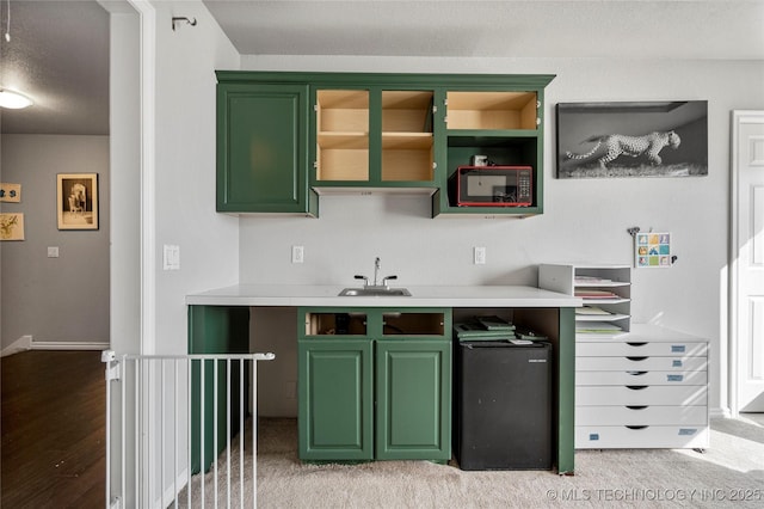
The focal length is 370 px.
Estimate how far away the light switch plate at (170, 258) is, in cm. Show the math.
Endpoints: (171, 244), (171, 270)
Actual size ~ 12.0 cm
Size in the image = 270 - 244 = 26 px
Distance from the camera = focal length * actual size / size in the image = 370 * 12.0 / 26 = 170.8 cm
